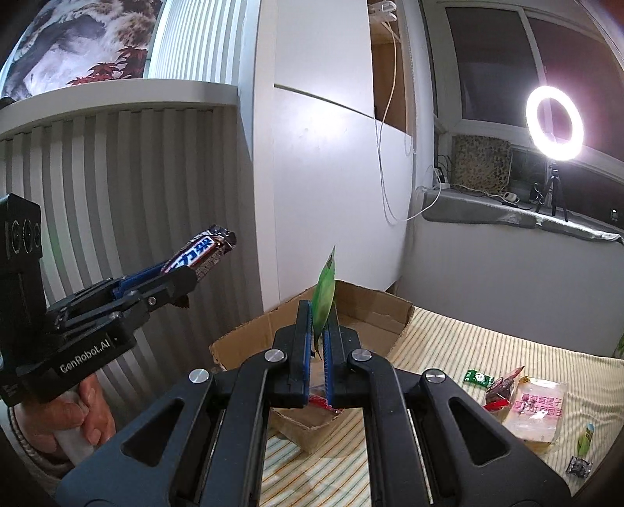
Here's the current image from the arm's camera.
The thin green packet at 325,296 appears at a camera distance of 11 centimetres.
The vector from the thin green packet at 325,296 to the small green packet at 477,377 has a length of 31 centimetres.
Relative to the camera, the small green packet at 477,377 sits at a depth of 24 centimetres.
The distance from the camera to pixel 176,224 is 35 centimetres.
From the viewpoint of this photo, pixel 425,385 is 6 centimetres away.
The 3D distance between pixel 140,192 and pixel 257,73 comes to 24 centimetres.
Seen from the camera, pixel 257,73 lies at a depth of 25 centimetres.
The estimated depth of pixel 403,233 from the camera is 79 centimetres.
